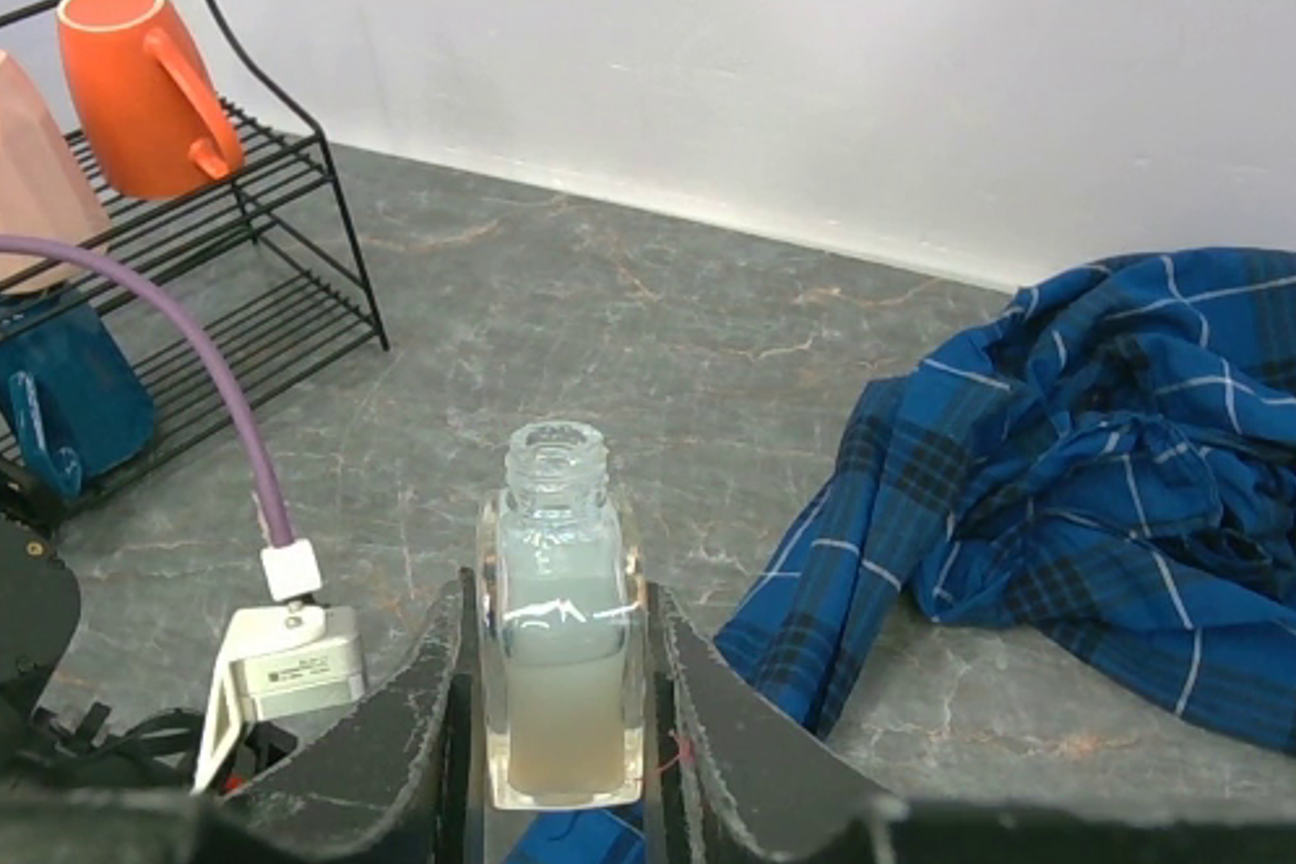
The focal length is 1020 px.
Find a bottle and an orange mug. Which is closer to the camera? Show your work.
Bottle: pixel (558, 563), depth ≈ 13.2 cm
Orange mug: pixel (149, 108), depth ≈ 57.4 cm
Comparison: 13.2 < 57.4
Closer to the camera: bottle
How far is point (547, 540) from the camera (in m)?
0.132
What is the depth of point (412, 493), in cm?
62.7
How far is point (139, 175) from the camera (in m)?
0.602
